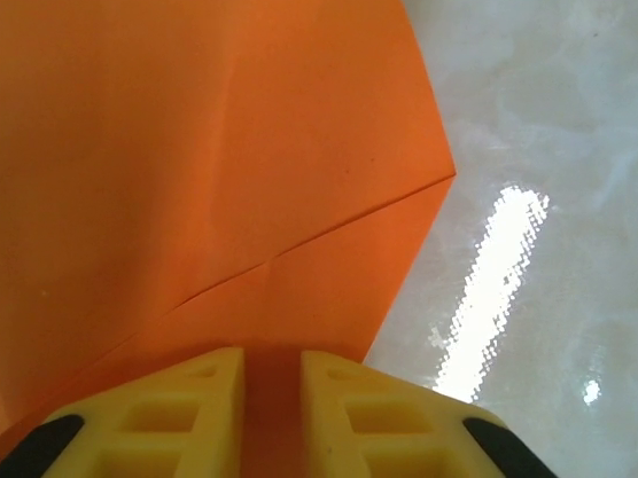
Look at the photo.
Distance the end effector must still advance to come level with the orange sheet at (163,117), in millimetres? 25 mm
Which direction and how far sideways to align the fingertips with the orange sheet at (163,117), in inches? Left by 0.9 in
